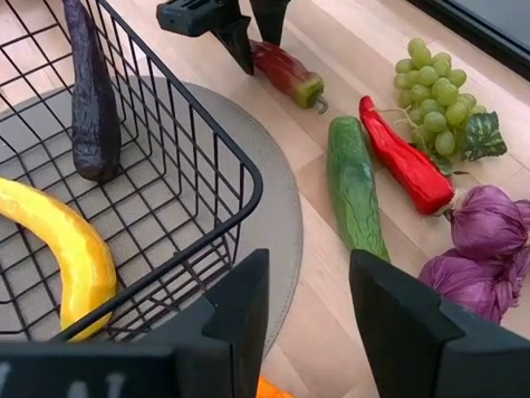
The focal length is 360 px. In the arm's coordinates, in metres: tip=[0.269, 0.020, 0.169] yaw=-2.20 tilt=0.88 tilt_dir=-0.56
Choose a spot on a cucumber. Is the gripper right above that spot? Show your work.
Cucumber: pixel (350, 173)
Going straight down, the gripper lands at: (314, 346)
Gap right in the image: about 0.035 m
Gap up in the image: about 0.132 m
Image right, in the arm's axes = (cos(yaw), sin(yaw)) = (cos(-2.20), sin(-2.20)) = (-0.589, -0.808)
Image up, in the arm's axes = (-sin(yaw), cos(yaw)) = (0.808, -0.589)
Move = gap right * image right + gap up * image up = 0.035 * (-0.589, -0.808) + 0.132 * (0.808, -0.589) = (0.086, -0.106) m
Target = tip + move = (0.269, 0.020) + (0.086, -0.106) = (0.355, -0.086) m
Length of the move = sqrt(0.086^2 + (-0.106)^2) = 0.136 m
Lined up (within 0.02 m)? 0.136 >= 0.02, so no
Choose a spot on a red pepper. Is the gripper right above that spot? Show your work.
Red pepper: pixel (410, 166)
Going straight down, the gripper lands at: (314, 346)
Gap right in the image: about 0.088 m
Gap up in the image: about 0.144 m
Image right, in the arm's axes = (cos(yaw), sin(yaw)) = (cos(-2.20), sin(-2.20)) = (-0.589, -0.808)
Image up, in the arm's axes = (-sin(yaw), cos(yaw)) = (0.808, -0.589)
Move = gap right * image right + gap up * image up = 0.088 * (-0.589, -0.808) + 0.144 * (0.808, -0.589) = (0.065, -0.156) m
Target = tip + move = (0.269, 0.020) + (0.065, -0.156) = (0.334, -0.136) m
Length of the move = sqrt(0.065^2 + (-0.156)^2) = 0.169 m
Lined up (within 0.02 m)? 0.169 >= 0.02, so no
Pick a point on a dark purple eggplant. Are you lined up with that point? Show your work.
Dark purple eggplant: pixel (95, 119)
Going straight down, the gripper lands at: (314, 346)
Gap right in the image: about -0.180 m
Gap up in the image: about 0.172 m
Image right, in the arm's axes = (cos(yaw), sin(yaw)) = (cos(-2.20), sin(-2.20)) = (-0.589, -0.808)
Image up, in the arm's axes = (-sin(yaw), cos(yaw)) = (0.808, -0.589)
Move = gap right * image right + gap up * image up = -0.180 * (-0.589, -0.808) + 0.172 * (0.808, -0.589) = (0.245, 0.044) m
Target = tip + move = (0.269, 0.020) + (0.245, 0.044) = (0.514, 0.064) m
Length of the move = sqrt(0.245^2 + 0.044^2) = 0.249 m
Lined up (within 0.02 m)? 0.249 >= 0.02, so no
